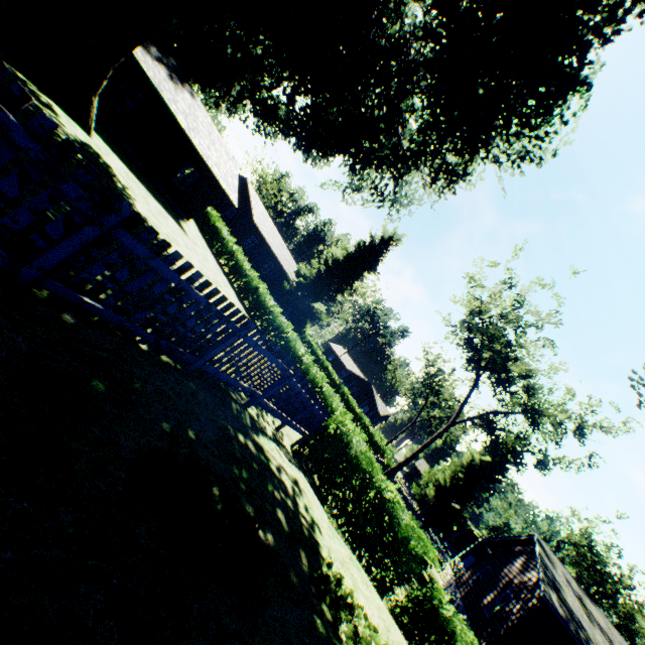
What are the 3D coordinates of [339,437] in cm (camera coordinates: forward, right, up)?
(1125, 58, -403)

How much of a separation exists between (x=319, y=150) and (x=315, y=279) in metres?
21.3

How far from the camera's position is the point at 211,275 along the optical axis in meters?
18.5

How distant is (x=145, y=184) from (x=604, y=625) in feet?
105

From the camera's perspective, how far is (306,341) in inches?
1944

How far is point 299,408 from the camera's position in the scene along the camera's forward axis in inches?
358

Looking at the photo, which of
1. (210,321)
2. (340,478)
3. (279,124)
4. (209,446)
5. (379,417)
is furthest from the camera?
(379,417)

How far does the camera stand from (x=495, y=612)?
15.0m

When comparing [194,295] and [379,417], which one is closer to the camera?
[194,295]

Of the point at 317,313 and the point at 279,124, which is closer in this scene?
the point at 279,124

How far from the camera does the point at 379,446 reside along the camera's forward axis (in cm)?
4053

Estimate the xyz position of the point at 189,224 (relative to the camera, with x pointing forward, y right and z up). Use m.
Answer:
(24.17, -9.93, 7.36)

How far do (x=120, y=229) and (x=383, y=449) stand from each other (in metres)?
42.1

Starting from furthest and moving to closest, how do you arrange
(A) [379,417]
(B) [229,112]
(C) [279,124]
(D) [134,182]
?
(A) [379,417] → (B) [229,112] → (C) [279,124] → (D) [134,182]

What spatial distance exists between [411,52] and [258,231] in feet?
80.6

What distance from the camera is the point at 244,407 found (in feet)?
21.9

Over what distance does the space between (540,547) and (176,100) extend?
32.2 metres

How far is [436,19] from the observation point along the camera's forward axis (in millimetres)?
14625

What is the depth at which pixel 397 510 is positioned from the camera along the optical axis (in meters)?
9.68

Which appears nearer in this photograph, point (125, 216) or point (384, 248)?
point (125, 216)

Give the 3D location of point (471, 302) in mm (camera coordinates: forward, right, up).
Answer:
(32094, 14793, 1956)

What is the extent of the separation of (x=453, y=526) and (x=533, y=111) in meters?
38.7

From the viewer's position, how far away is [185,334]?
445 centimetres
